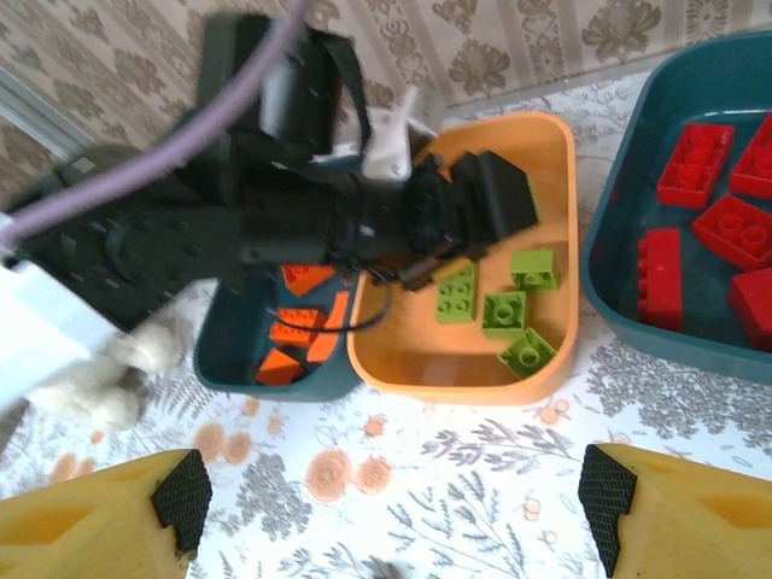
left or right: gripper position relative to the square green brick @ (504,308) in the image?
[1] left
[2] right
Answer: 1
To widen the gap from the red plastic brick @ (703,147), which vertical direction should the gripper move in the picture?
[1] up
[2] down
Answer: 2
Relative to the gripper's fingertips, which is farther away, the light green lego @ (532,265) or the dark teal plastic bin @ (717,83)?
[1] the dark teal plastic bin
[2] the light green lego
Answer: 1
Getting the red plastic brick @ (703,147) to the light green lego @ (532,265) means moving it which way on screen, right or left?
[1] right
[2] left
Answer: 2
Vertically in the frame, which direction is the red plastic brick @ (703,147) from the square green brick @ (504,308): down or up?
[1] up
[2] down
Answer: 1
